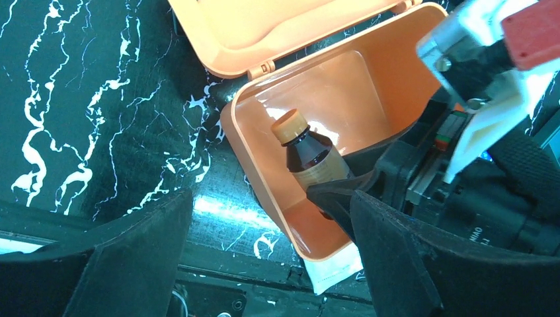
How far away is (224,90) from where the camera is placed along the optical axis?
0.322 m

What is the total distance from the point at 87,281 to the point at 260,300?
1.105 feet

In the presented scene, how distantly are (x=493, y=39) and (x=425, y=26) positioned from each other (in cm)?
19.8

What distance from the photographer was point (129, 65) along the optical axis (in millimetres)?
290

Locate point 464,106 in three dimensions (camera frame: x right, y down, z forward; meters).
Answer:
(0.078, -0.022, 0.121)

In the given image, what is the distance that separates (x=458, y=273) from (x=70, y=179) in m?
0.334

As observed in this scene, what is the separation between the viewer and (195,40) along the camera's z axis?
0.669ft

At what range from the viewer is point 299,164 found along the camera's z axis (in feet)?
0.767

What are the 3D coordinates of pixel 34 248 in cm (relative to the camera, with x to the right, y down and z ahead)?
(-25.0, 9.1, 28.0)

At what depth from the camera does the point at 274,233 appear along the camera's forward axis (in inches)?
14.06

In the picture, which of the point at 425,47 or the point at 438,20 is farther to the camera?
the point at 438,20

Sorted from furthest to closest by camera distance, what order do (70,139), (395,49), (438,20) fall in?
1. (395,49)
2. (70,139)
3. (438,20)

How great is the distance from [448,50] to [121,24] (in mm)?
300

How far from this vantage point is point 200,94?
12.38 inches

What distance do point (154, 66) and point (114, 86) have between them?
46mm

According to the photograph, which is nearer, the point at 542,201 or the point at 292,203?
the point at 542,201

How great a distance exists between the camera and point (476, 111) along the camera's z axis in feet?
0.394

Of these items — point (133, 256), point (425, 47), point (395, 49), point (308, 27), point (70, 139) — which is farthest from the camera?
point (395, 49)

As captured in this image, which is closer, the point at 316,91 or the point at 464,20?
the point at 464,20

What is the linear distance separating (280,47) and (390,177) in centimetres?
14.1

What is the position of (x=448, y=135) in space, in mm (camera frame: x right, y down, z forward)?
(84, -11, 144)

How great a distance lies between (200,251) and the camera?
13.11 inches

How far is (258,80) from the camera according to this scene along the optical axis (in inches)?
8.06
